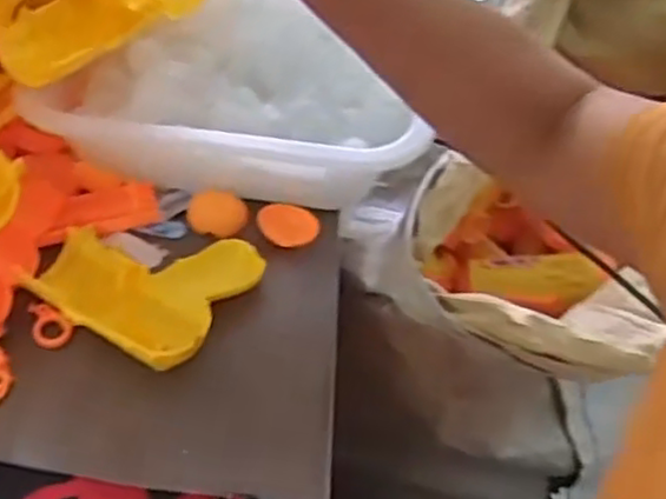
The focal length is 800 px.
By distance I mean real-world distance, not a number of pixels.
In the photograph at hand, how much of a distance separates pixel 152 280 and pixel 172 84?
15.0cm

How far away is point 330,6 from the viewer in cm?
39.8

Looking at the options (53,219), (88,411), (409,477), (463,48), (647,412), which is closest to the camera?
(647,412)

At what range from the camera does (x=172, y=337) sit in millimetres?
509

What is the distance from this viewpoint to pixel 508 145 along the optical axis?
43.1cm

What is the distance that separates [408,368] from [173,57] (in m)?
0.297

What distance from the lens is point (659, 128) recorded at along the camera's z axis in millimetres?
361

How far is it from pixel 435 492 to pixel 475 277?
8.19 inches

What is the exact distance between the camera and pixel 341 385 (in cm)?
67.7

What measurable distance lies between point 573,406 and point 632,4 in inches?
15.93

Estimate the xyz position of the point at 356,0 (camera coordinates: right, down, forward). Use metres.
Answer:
(0.011, -0.123, 0.393)

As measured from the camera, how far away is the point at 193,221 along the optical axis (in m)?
0.576

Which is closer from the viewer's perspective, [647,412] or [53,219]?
[647,412]

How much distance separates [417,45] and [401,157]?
132 millimetres

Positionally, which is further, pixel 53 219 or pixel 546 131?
pixel 53 219

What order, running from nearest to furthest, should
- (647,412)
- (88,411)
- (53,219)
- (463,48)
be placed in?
(647,412) → (463,48) → (88,411) → (53,219)

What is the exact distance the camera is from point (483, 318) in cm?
55.6

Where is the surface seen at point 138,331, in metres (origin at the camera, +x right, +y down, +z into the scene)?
(-0.126, 0.053, 0.506)

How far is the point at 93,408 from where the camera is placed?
0.489m

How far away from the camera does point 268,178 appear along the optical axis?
0.568 metres

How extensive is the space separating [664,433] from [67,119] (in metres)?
0.392

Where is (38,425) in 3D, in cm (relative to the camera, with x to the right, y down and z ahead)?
(-18.2, 10.9, 47.6)

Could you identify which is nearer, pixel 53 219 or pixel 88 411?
pixel 88 411
